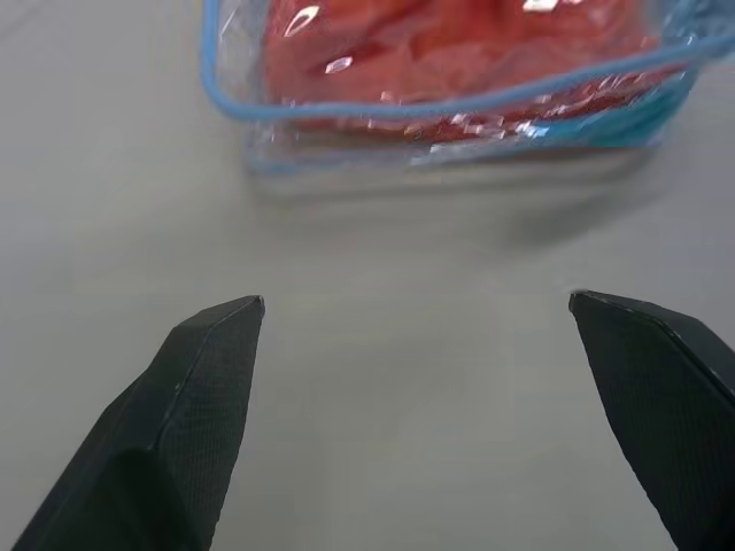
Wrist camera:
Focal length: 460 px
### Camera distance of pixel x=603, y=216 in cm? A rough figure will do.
17 cm

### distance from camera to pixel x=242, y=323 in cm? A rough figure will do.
9 cm

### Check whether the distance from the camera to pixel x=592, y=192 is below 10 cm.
No

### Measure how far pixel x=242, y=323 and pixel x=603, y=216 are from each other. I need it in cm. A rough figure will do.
15 cm

